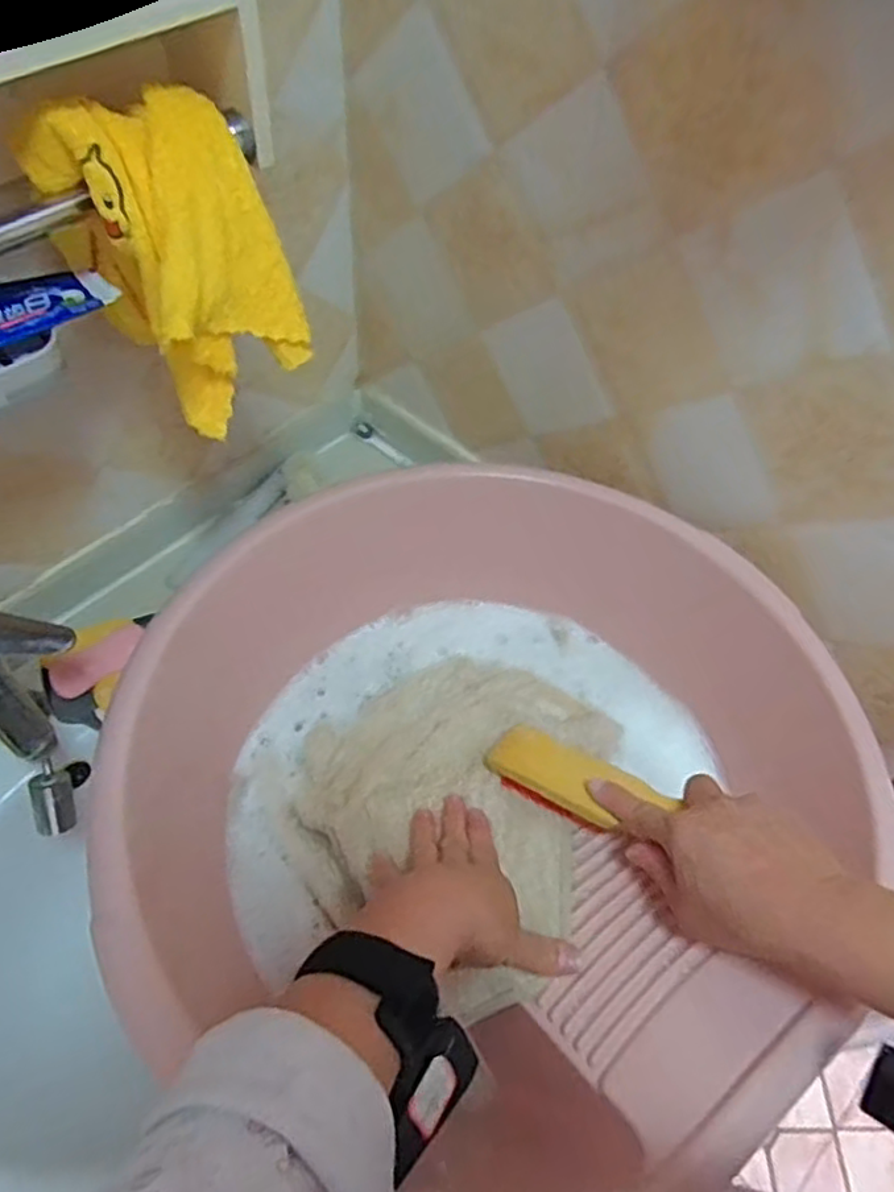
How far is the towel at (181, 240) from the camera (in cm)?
46.3
